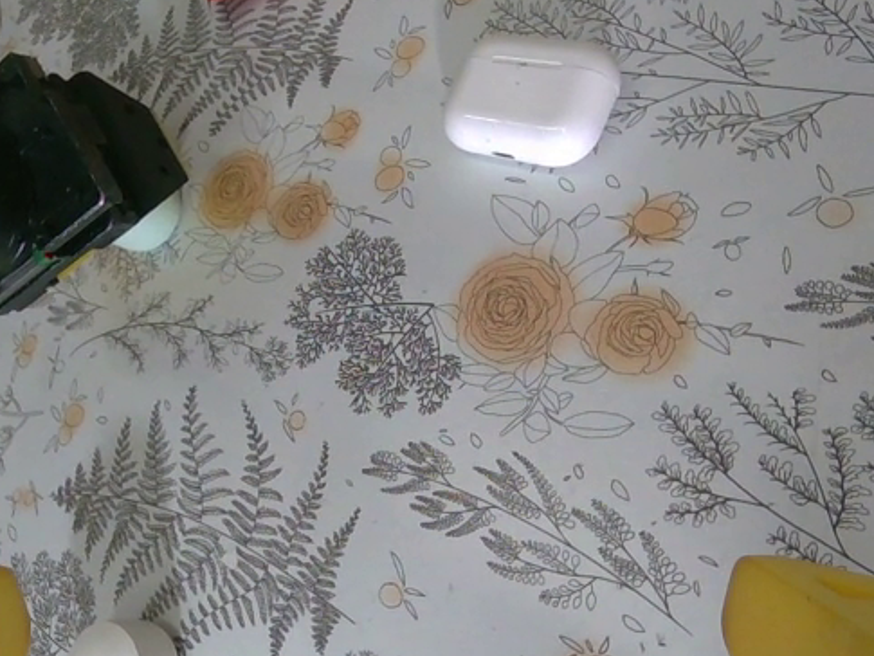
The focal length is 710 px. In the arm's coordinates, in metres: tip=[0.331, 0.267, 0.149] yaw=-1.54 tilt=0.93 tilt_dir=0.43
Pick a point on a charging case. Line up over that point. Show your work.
Charging case: at (532, 100)
Going straight down, the gripper lands at: (589, 603)
Error right in the image ≈ 0.008 m (as if seen from straight overhead; perspective puts the point's pixel left of the landing spot)
Error up in the image ≈ 0.158 m
Image right, in the arm's axes = (cos(yaw), sin(yaw)) = (cos(-1.54), sin(-1.54)) = (0.031, -1.000)
Image up, in the arm's axes = (-sin(yaw), cos(yaw)) = (1.000, 0.031)
Move = error right * image right + error up * image up = 0.008 * (0.031, -1.000) + 0.158 * (1.000, 0.031) = (0.158, -0.003) m
New position = tip + move = (0.331, 0.267) + (0.158, -0.003) = (0.489, 0.264) m
Distance to move = sqrt(0.158^2 + (-0.003)^2) = 0.158 m
Lined up before the move (within 0.02 m)? 0.158 >= 0.02, so no
